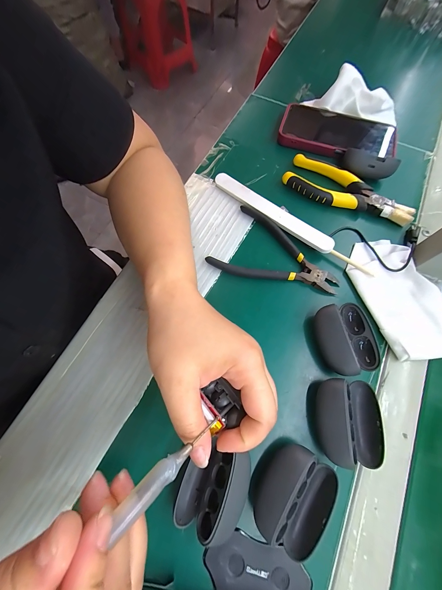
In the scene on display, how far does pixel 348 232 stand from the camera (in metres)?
0.299

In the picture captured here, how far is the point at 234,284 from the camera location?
29.0cm

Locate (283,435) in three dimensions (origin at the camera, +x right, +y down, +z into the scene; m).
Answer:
(0.058, 0.131, 0.220)

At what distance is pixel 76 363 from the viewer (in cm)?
23.5

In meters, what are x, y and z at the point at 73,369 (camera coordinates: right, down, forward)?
(-0.146, 0.074, 0.233)

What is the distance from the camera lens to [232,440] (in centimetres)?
15.2

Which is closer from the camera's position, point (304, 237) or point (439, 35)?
point (304, 237)

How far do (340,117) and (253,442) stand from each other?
0.460 meters

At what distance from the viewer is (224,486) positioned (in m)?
0.183

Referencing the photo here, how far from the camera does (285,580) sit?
0.182 m

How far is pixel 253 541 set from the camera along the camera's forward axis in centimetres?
19.2

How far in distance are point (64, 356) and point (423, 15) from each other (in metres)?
0.837

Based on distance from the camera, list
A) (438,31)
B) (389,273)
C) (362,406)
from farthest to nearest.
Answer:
(438,31) > (389,273) > (362,406)

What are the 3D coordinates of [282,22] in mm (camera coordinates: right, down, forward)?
(230, -1013, 876)

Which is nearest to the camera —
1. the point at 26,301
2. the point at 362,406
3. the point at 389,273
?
the point at 26,301

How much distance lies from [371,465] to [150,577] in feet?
0.643

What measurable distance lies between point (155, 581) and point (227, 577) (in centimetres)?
5.4

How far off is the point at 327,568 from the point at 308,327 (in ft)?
0.649

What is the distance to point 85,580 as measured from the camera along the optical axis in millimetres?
90

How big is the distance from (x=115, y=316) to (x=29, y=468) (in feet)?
0.477

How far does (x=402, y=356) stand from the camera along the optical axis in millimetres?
235

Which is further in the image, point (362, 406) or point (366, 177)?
point (366, 177)

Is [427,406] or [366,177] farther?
[366,177]
